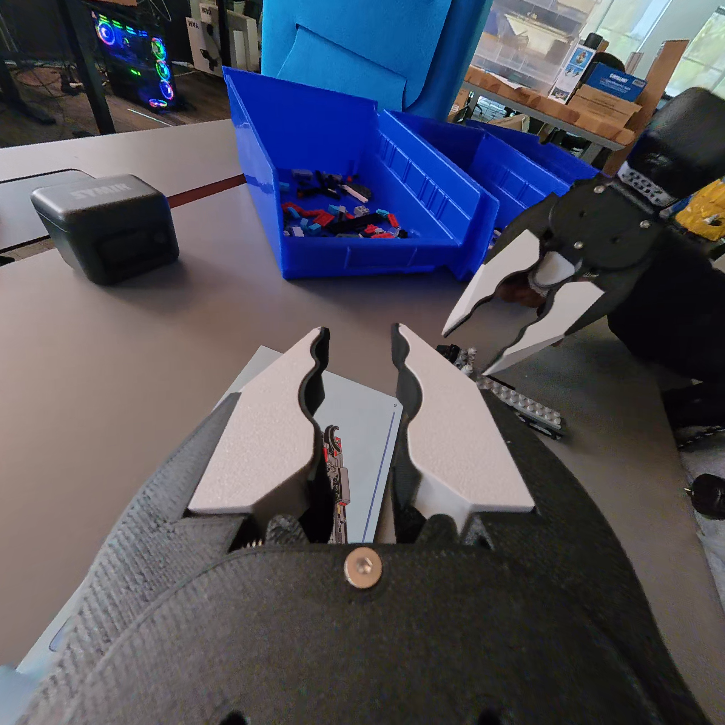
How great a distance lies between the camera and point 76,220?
206mm

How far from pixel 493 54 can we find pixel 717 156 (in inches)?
63.90

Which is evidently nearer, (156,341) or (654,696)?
(654,696)

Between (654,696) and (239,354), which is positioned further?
(239,354)

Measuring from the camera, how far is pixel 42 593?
133 millimetres

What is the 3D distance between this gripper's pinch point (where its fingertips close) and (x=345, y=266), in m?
0.166

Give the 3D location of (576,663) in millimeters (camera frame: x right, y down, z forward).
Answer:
(29, 40, 41)

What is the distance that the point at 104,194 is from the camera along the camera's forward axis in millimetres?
222

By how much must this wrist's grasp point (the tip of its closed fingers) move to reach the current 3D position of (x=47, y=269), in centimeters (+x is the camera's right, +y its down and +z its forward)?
(-25.1, -5.8, 9.0)

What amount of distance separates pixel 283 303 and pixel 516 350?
20.6 cm

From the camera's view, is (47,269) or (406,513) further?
(47,269)

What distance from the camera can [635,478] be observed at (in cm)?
26.2

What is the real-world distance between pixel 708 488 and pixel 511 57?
1.667 m

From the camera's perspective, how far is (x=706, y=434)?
0.921 feet

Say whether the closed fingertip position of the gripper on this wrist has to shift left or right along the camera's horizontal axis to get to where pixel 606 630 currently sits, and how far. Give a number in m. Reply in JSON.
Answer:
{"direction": "right", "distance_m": 0.037}

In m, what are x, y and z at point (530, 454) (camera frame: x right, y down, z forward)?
(0.041, 0.022, 0.074)

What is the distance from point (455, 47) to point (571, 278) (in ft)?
1.365

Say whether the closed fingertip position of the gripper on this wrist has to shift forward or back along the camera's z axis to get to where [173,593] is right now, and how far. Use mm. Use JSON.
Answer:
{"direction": "back", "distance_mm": 105}

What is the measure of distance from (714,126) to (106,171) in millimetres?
512

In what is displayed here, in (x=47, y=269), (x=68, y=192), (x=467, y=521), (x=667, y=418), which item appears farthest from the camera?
(x=667, y=418)

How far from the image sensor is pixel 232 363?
0.232 m

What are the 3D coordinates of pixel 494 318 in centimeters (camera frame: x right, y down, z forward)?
(15.7, -5.3, 36.2)

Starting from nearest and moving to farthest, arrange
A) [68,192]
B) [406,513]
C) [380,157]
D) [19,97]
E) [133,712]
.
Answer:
[133,712] → [406,513] → [68,192] → [380,157] → [19,97]

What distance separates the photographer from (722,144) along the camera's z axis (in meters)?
0.140

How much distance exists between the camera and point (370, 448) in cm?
21.5

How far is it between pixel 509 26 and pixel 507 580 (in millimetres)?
1831

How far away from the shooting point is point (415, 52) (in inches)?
16.89
